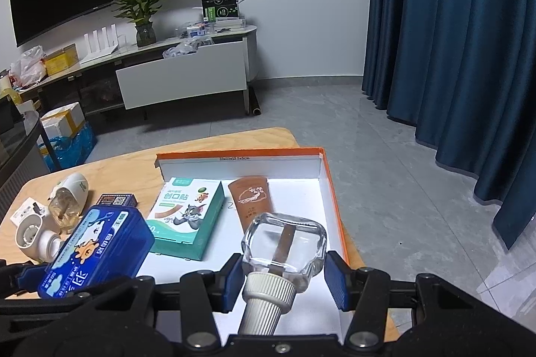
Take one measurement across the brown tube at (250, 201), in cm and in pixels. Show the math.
Actual size: about 4.2 cm
Edges: (235, 207), (270, 195)
Apparent size = sqrt((270 - 235)^2 + (207 - 195)^2) = 37 px
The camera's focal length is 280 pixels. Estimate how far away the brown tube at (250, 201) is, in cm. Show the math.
Distance from the camera = focal length * actual size / apparent size = 280 * 4.2 / 37 = 31.8 cm
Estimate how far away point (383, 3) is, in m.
1.135
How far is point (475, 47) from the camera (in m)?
0.682
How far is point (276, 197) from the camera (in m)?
0.345
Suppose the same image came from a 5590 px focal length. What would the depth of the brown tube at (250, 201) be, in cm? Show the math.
Distance from the camera = focal length * actual size / apparent size = 5590 * 4.2 / 37 = 634.5 cm
